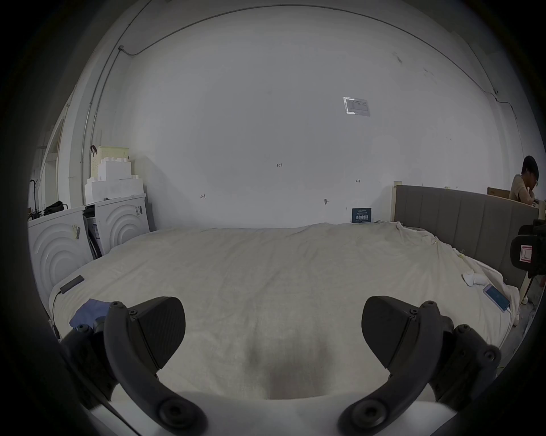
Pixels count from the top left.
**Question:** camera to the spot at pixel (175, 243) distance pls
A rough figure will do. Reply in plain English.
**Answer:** The camera is 85 cm from the spot at pixel (175, 243).

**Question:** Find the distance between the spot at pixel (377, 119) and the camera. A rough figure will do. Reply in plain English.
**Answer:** The spot at pixel (377, 119) sits about 99 cm away.

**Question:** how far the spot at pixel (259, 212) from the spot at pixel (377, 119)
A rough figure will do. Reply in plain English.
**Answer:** I get 127 cm.

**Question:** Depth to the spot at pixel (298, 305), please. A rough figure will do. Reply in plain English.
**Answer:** That's 39 cm.

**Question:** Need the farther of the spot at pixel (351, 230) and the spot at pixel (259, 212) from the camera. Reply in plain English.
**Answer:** The spot at pixel (259, 212) sits farther back.

